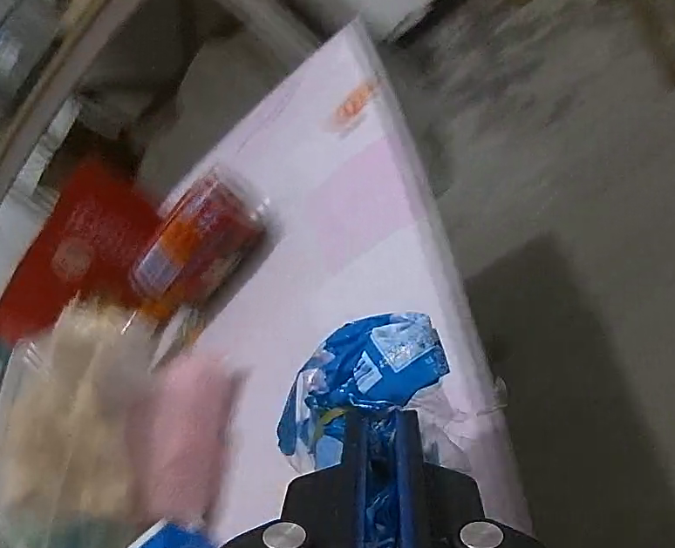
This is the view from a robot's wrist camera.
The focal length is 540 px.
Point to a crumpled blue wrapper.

(374, 356)

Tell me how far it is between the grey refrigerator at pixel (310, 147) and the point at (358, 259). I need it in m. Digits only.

grey refrigerator not visible

